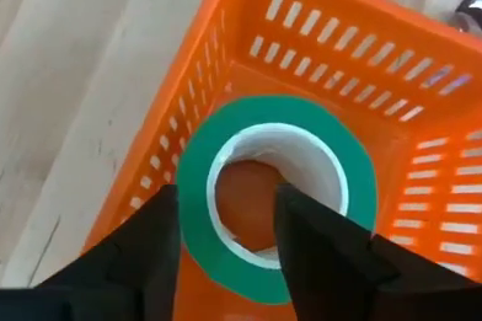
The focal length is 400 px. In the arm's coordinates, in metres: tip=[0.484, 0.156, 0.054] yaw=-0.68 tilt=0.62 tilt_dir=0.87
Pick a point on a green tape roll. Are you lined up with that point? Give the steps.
Green tape roll: at (346, 180)
Spot straight below the gripper: (222, 219)
Offset right in the picture ~ 0.033 m
Offset up in the picture ~ 0.007 m
Picture right, in the arm's axes = (cos(yaw), sin(yaw)) = (cos(-0.68), sin(-0.68)) = (0.778, -0.629)
Picture up, in the arm's axes = (-sin(yaw), cos(yaw)) = (0.629, 0.778)
Move = offset right * picture right + offset up * picture up = 0.033 * (0.778, -0.629) + 0.007 * (0.629, 0.778) = (0.030, -0.015) m
New position = tip + move = (0.484, 0.156) + (0.030, -0.015) = (0.514, 0.141) m
Length of the move = sqrt(0.030**2 + (-0.015)**2) = 0.034 m
Lined up (within 0.02 m)? 0.034 >= 0.02, so no
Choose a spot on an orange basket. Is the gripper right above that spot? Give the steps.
Orange basket: at (445, 185)
Spot straight below the gripper: (222, 219)
Offset right in the picture ~ 0.081 m
Offset up in the picture ~ 0.011 m
Picture right, in the arm's axes = (cos(yaw), sin(yaw)) = (cos(-0.68), sin(-0.68)) = (0.778, -0.629)
Picture up, in the arm's axes = (-sin(yaw), cos(yaw)) = (0.629, 0.778)
Move = offset right * picture right + offset up * picture up = 0.081 * (0.778, -0.629) + 0.011 * (0.629, 0.778) = (0.070, -0.042) m
New position = tip + move = (0.484, 0.156) + (0.070, -0.042) = (0.554, 0.114) m
Length of the move = sqrt(0.070**2 + (-0.042)**2) = 0.082 m
Lined up (within 0.02 m)? 0.082 >= 0.02, so no
